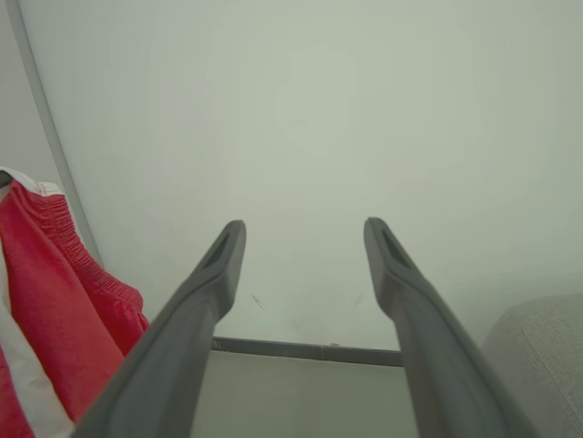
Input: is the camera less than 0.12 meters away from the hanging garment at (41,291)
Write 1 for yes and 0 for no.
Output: 0
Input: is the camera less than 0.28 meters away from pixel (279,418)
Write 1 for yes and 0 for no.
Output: 0
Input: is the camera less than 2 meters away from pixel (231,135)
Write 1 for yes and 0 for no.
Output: 1
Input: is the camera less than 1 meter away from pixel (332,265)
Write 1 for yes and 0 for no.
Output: 1
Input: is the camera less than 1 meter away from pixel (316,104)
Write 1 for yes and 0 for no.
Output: 1
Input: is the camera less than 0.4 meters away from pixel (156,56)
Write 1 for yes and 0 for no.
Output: 0
